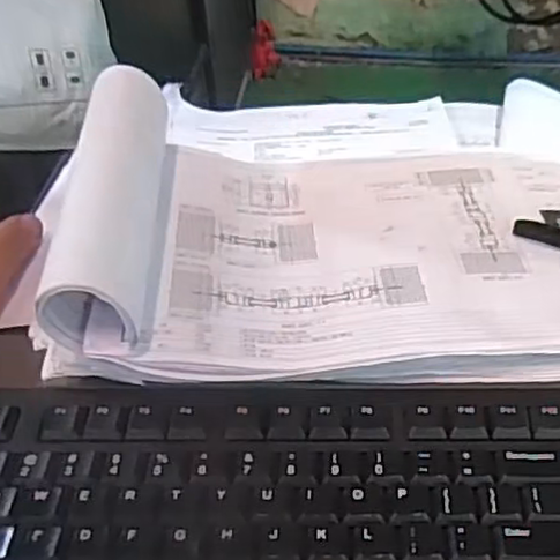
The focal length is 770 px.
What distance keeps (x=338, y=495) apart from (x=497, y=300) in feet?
0.452

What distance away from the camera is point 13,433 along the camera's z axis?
0.351 meters

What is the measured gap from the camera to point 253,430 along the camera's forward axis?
342mm

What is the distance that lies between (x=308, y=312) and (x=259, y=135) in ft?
0.722

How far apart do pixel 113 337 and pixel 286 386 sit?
7.9 centimetres

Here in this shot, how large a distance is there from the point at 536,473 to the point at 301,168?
0.278 metres

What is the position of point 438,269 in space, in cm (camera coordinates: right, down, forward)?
(8.4, -0.5, 40.2)

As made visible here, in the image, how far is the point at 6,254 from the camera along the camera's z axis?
457mm

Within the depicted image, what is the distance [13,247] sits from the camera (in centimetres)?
46.4

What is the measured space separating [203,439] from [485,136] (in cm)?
33.2

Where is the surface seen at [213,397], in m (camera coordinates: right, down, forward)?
(-0.030, 0.055, 0.356)

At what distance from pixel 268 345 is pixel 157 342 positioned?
0.164 ft

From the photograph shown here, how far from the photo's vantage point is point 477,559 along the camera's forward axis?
0.280 meters

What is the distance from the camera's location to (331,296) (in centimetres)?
39.5

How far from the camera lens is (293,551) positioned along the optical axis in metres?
0.292

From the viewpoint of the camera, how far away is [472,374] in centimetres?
35.7

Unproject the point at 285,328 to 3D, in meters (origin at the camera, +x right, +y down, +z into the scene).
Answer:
(0.004, 0.025, 0.374)

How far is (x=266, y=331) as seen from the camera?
1.217 ft
